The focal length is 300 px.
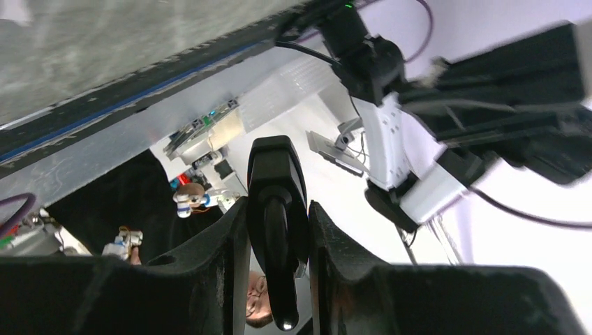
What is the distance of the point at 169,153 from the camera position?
1.070 meters

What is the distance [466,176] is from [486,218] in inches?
21.99

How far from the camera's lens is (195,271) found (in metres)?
0.062

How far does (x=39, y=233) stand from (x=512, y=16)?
1189mm

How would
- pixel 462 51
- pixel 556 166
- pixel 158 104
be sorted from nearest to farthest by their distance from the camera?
1. pixel 556 166
2. pixel 158 104
3. pixel 462 51

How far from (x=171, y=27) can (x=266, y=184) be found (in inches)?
6.34

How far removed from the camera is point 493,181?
2.425ft

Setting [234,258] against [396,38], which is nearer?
[234,258]

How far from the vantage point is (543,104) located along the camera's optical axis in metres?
0.203

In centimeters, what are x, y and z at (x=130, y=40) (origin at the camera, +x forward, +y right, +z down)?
(19.5, -10.8, -8.5)

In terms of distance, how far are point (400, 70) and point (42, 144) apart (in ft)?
1.419

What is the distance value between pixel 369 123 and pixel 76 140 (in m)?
0.395

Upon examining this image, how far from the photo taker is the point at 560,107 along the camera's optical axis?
0.202 m

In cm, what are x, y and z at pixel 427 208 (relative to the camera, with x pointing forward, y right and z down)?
(50.1, 22.1, 6.5)

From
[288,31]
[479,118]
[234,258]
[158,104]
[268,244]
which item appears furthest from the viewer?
[288,31]

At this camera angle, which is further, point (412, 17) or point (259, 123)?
point (259, 123)

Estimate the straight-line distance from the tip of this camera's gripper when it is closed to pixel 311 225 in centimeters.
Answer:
3.5

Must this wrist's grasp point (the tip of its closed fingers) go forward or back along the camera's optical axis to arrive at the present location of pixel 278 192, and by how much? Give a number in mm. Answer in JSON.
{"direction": "back", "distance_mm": 31}

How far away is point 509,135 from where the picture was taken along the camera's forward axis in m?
0.243

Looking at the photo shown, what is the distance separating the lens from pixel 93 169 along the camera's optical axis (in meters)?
0.537

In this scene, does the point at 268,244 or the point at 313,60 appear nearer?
the point at 268,244

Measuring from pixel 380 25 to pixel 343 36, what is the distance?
349 mm

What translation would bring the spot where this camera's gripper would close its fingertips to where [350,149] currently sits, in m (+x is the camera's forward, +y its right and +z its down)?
(0.849, 0.187, -0.083)

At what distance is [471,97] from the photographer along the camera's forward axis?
8.15 inches

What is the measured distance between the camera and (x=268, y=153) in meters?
0.143

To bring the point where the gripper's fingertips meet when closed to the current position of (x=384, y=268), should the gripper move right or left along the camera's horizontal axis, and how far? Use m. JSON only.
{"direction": "right", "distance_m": 0.016}

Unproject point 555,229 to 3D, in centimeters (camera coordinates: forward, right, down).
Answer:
(69.8, 60.9, 14.2)
